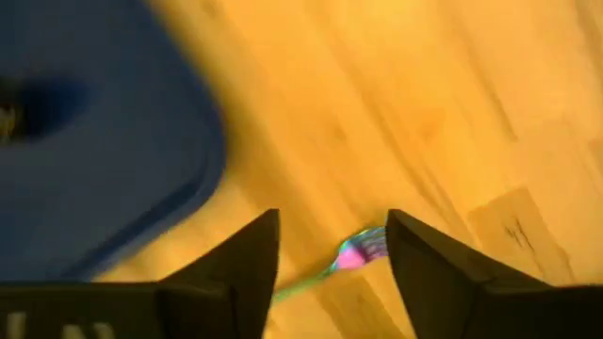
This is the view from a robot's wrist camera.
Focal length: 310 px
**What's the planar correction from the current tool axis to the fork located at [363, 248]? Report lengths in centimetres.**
3.4 centimetres to the right, then 8.1 centimetres down

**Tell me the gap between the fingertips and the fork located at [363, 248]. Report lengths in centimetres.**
about 13.5 centimetres

